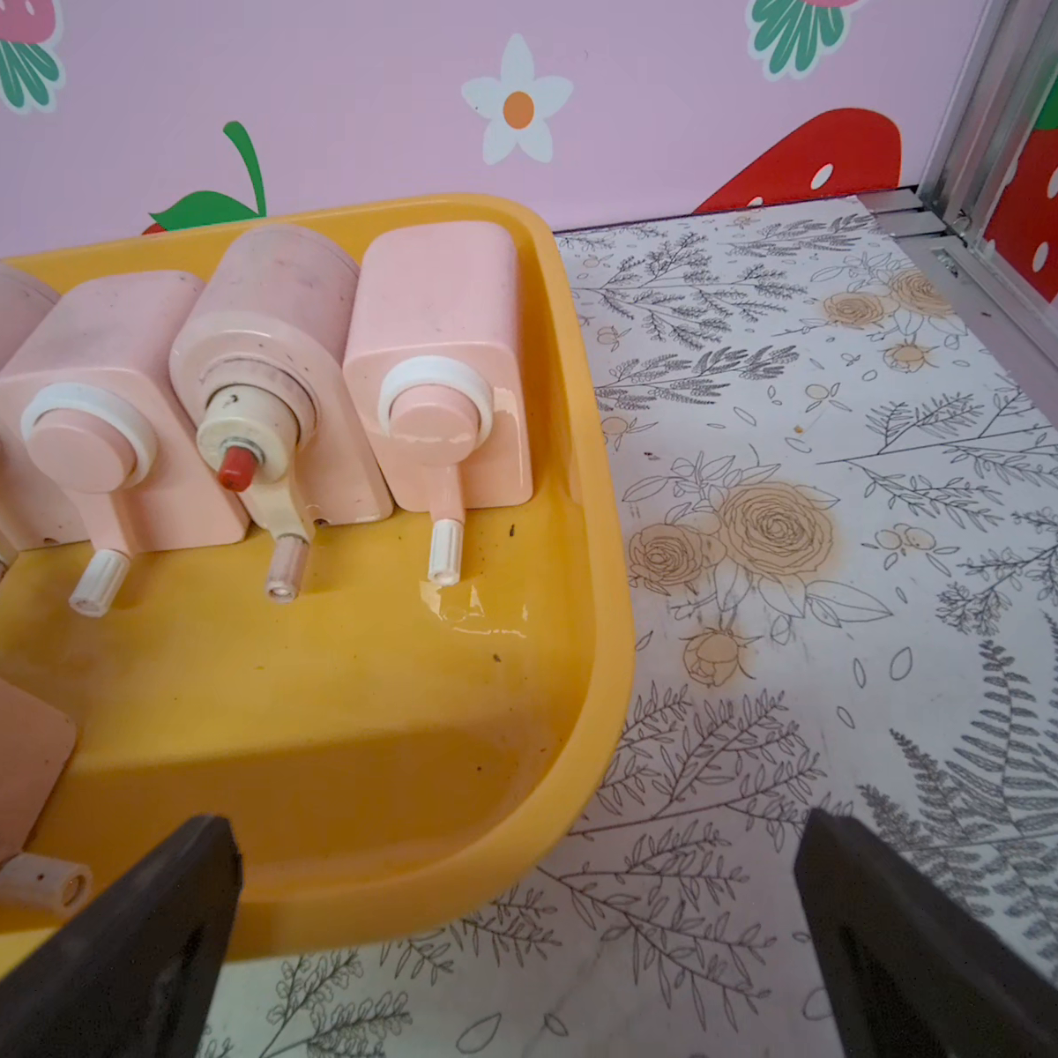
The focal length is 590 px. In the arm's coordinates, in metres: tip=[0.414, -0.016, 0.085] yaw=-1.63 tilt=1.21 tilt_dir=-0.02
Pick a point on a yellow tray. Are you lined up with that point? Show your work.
Yellow tray: at (392, 721)
Spot straight below the gripper: (517, 857)
Gap right in the picture ≈ -0.046 m
Gap up in the picture ≈ 0.055 m
Picture right, in the arm's axes = (cos(yaw), sin(yaw)) = (cos(-1.63), sin(-1.63)) = (-0.059, -0.998)
Picture up, in the arm's axes = (-sin(yaw), cos(yaw)) = (0.998, -0.059)
Move = gap right · picture right + gap up · picture up = -0.046 · (-0.059, -0.998) + 0.055 · (0.998, -0.059) = (0.058, 0.043) m
New position = tip + move = (0.414, -0.016) + (0.058, 0.043) = (0.472, 0.027) m
Distance to move = √(0.058² + 0.043²) = 0.072 m
Lined up (within 0.02 m)? 0.072 ≥ 0.02, so no
